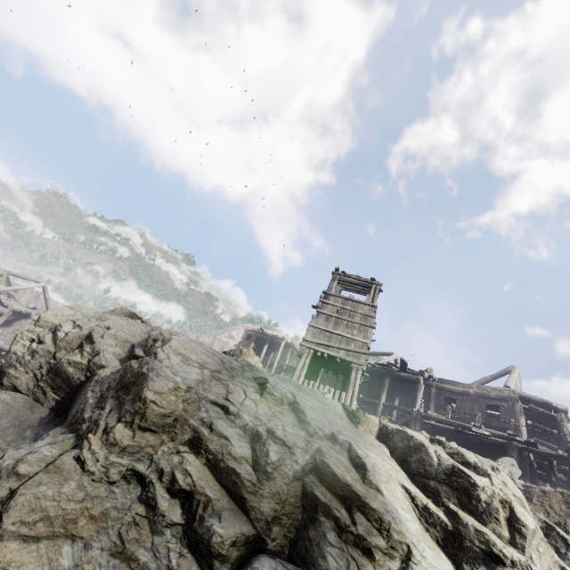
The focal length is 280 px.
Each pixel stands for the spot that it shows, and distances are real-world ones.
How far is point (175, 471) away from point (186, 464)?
235mm

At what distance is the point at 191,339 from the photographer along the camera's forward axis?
9.34 meters

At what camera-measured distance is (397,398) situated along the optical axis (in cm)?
2122

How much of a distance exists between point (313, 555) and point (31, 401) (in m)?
9.91

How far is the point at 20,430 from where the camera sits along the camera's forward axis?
8.23 meters

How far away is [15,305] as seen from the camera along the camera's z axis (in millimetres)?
23938

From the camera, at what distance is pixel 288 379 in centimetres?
928

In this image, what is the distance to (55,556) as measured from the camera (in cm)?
459

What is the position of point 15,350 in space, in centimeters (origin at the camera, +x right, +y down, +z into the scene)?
(-1002, 244, 1060)

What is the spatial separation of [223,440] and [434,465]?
5.73 metres

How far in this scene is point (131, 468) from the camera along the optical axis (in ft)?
19.3

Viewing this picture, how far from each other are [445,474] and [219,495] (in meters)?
5.83

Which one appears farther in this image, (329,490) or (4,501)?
(329,490)

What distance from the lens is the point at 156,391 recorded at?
646 centimetres

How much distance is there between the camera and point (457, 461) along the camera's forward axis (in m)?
7.87

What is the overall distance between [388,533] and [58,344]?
11854mm

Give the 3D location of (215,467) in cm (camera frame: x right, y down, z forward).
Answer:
(-150, 397, 621)

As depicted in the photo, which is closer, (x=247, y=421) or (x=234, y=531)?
(x=234, y=531)

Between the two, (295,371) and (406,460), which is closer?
(406,460)

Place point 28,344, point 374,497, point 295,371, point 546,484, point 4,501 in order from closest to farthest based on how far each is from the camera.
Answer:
1. point 4,501
2. point 374,497
3. point 28,344
4. point 295,371
5. point 546,484

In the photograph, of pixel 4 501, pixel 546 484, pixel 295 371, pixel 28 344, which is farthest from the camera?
pixel 546 484

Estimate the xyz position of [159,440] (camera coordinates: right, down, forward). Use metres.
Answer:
(-2.78, 3.46, 6.34)

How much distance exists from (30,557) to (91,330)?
25.1ft
